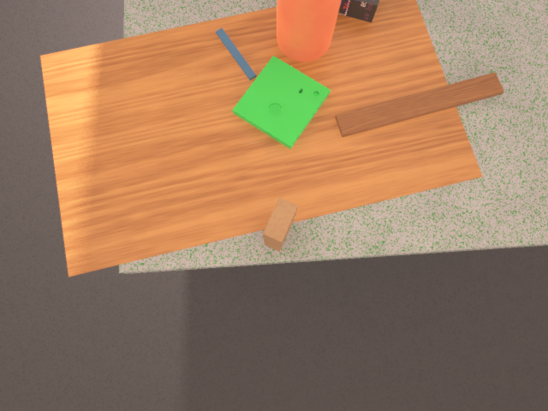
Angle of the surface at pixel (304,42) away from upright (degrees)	1 degree
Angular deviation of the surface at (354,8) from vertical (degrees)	0 degrees
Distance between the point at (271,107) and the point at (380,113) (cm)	14.1cm
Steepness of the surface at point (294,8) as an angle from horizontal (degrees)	90 degrees
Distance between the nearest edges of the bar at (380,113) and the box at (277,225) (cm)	12.9cm
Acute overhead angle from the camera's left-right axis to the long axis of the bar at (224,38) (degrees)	56 degrees
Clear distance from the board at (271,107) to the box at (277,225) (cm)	8.8cm
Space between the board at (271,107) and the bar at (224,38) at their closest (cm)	0.5cm
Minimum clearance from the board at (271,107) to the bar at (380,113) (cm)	2.4cm
